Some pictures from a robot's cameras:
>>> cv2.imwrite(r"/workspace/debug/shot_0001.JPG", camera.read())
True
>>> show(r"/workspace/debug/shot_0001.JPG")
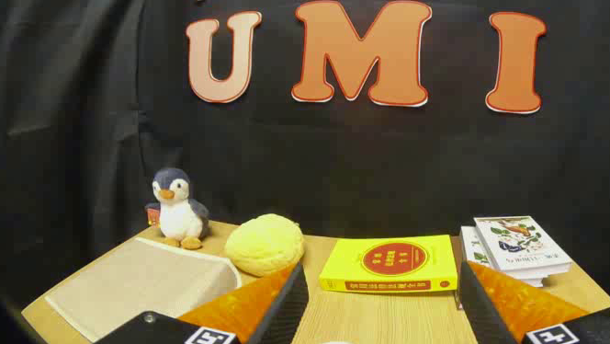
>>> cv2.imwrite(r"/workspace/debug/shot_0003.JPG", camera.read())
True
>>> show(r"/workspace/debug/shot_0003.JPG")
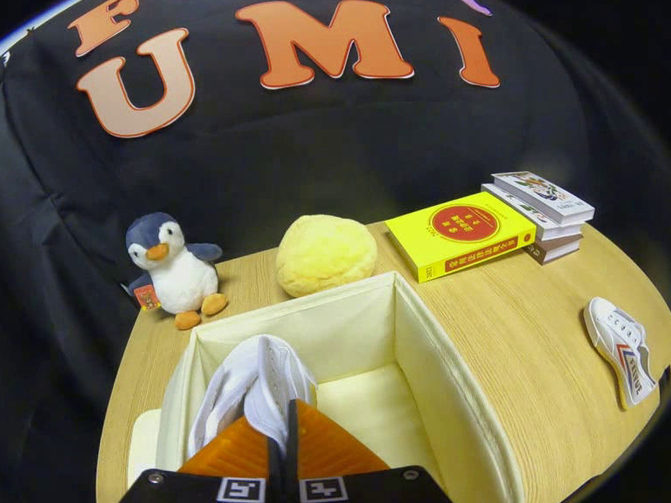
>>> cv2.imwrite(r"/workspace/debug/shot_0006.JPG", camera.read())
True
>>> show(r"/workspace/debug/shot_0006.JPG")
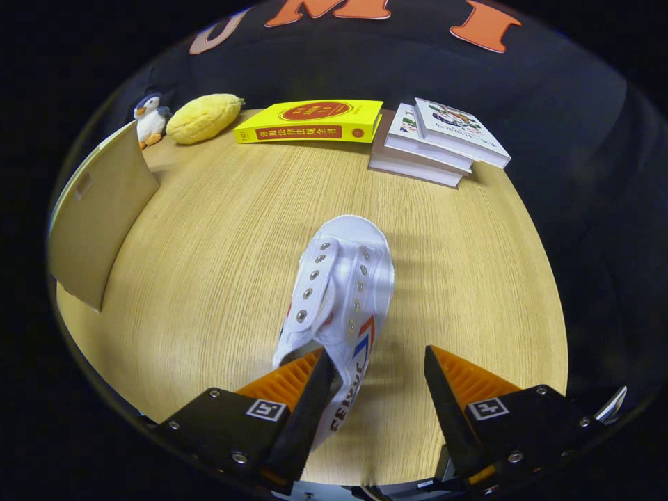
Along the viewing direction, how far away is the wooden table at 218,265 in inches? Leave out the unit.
9.0
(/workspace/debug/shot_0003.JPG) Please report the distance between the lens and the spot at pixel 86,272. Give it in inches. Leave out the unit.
24.3
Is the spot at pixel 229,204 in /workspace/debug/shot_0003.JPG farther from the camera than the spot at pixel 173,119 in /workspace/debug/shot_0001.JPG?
no
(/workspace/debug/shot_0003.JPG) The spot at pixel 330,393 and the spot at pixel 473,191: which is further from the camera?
spot at pixel 473,191
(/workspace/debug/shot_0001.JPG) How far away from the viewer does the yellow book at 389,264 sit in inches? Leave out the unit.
20.8
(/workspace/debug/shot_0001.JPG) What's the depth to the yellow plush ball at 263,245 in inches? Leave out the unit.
22.6
